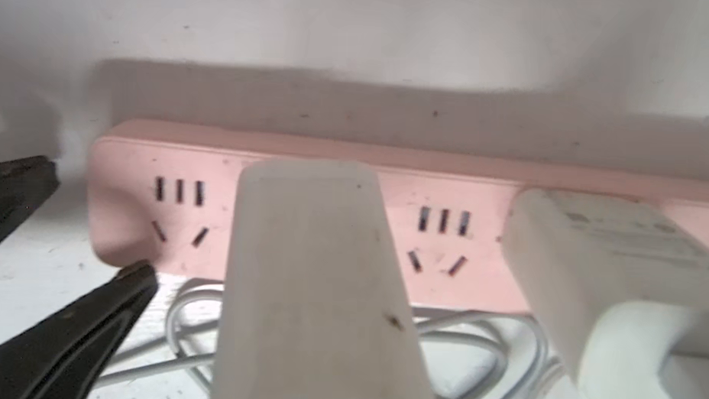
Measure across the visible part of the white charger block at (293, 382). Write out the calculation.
Actual size ≈ 2.9 cm
Edges: (213, 382), (429, 382)
Size in the image = 429 - 213 = 216 px
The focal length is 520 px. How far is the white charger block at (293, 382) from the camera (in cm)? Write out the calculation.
Depth = focal length · actual size / size in the image = 520 · 2.9 / 216 = 7.0 cm
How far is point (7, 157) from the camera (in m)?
0.191
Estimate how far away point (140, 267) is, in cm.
15.8
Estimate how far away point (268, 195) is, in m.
0.100
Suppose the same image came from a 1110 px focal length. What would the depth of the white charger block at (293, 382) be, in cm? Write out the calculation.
Depth = focal length · actual size / size in the image = 1110 · 2.9 / 216 = 14.9 cm
